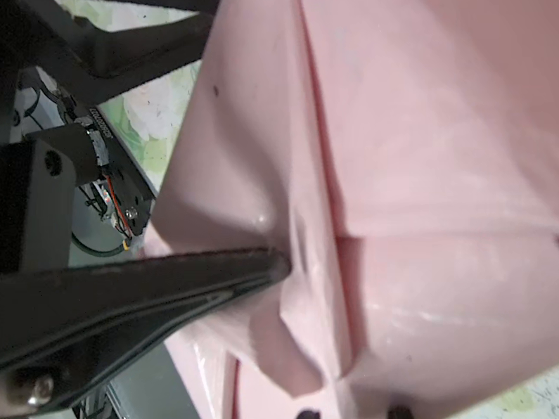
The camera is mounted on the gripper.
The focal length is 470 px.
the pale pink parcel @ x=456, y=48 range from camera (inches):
2.1
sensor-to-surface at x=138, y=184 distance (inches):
19.8
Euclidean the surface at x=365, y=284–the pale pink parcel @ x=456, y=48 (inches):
1.6
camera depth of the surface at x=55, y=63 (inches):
6.0
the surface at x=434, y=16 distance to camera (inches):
2.2
